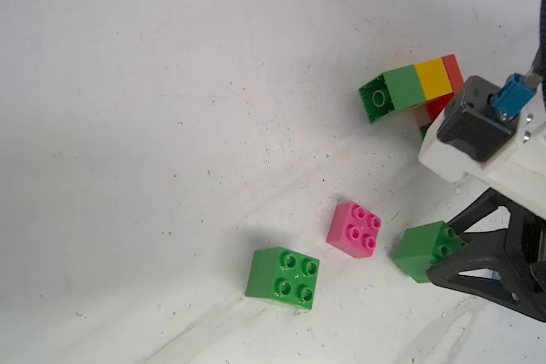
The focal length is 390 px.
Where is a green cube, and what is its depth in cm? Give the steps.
Position in the image: (282, 270)
Edges: (251, 268), (315, 283)
Apparent size = sqrt((315 - 251)**2 + (283 - 268)**2) = 66 px
Actual size ~ 4.4 cm
Distance = focal length * actual size / apparent size = 390 * 4.4 / 66 = 26.0 cm
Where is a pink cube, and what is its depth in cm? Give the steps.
Position in the image: (355, 227)
Edges: (347, 253), (362, 207)
Apparent size = sqrt((362 - 347)**2 + (253 - 207)**2) = 48 px
Actual size ~ 3.5 cm
Distance = focal length * actual size / apparent size = 390 * 3.5 / 48 = 28.4 cm
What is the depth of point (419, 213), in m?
0.35
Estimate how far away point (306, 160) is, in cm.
30.8
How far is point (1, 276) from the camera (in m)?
0.21
